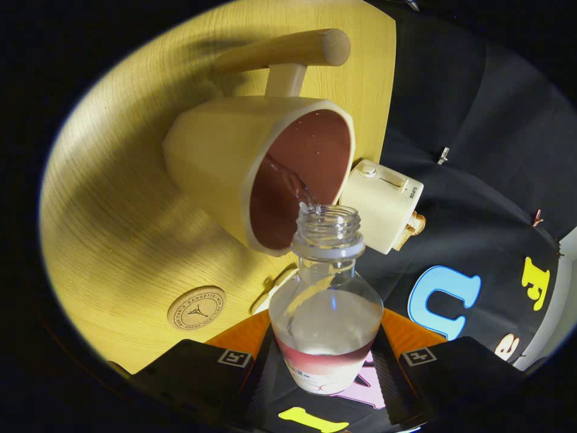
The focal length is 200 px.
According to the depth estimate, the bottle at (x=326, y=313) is 8.1 cm from the camera.
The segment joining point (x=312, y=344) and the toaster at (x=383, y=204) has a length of 33.2 cm.
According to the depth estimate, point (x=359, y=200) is 37.3 cm from the camera.
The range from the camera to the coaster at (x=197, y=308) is 20.7 cm.
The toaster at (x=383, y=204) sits 34.4 cm from the camera.
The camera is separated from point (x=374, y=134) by 40.5 cm.
